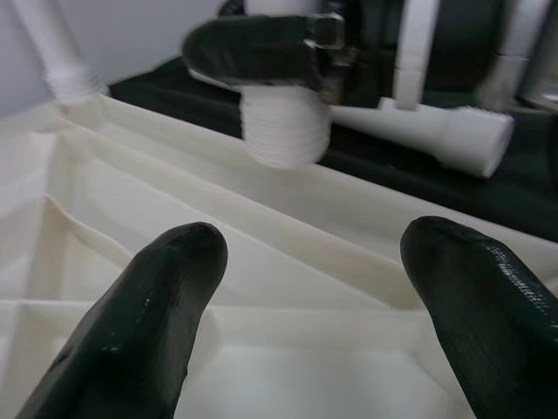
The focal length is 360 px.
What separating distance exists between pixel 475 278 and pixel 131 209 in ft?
0.808

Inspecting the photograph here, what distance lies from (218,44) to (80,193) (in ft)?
0.676

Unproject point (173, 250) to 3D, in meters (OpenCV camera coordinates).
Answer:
(-0.023, 0.009, 0.076)

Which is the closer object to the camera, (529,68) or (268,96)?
(529,68)

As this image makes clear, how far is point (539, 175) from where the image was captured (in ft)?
0.937

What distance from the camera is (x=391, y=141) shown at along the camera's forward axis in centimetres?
32.2

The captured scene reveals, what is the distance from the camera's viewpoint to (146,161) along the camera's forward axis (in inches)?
11.20

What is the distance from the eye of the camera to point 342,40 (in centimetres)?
11.7

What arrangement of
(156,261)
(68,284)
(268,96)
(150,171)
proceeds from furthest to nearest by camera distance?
(150,171)
(68,284)
(268,96)
(156,261)

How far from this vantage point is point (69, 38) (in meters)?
0.347

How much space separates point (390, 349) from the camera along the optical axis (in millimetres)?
162

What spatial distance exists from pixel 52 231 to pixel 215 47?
18.0 cm

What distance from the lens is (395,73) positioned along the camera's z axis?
4.93 inches

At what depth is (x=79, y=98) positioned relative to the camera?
14.28 inches

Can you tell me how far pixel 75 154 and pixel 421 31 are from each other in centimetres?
31.0

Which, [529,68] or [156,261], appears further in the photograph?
[529,68]

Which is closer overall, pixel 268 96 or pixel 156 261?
pixel 156 261

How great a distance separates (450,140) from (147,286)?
270 mm

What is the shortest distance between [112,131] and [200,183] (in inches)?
5.90

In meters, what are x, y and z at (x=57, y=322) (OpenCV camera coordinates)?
(-0.116, 0.058, 0.181)

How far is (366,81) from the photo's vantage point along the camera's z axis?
0.428ft

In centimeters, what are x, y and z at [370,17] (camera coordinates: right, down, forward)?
(2.9, -6.2, 11.5)

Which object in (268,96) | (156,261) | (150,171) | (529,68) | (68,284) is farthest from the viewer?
(150,171)
